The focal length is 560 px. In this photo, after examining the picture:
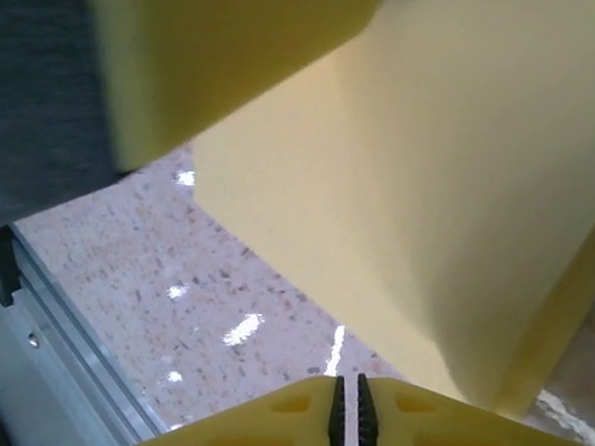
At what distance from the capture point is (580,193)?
70 millimetres

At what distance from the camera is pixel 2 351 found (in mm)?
475

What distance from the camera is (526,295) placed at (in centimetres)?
8.3

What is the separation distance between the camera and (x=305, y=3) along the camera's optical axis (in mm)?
63

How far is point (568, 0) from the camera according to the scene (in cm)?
6.2

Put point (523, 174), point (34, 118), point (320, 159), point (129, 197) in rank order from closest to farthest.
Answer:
point (34, 118), point (523, 174), point (320, 159), point (129, 197)

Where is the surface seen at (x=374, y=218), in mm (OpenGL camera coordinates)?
(14, 1, -101)

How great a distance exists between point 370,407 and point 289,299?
0.057 metres

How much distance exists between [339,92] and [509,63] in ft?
0.107

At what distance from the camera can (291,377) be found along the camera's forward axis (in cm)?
14.6

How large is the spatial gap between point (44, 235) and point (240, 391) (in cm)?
14.7

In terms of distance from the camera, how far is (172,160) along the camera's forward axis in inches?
5.93

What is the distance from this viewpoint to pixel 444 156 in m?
0.084

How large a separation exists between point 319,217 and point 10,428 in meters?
0.637

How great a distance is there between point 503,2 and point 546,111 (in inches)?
0.60

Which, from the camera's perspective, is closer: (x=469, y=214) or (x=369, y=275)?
(x=469, y=214)

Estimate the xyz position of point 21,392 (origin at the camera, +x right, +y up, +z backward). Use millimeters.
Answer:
(-225, -139, -478)

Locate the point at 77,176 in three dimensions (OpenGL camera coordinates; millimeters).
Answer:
(-22, 5, -58)

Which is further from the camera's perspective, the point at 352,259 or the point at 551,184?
the point at 352,259

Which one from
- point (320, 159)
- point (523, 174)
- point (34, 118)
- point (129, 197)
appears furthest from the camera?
point (129, 197)

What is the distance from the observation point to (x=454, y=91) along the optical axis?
0.258ft

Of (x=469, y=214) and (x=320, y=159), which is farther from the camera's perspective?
(x=320, y=159)

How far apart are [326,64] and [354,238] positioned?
3.4cm
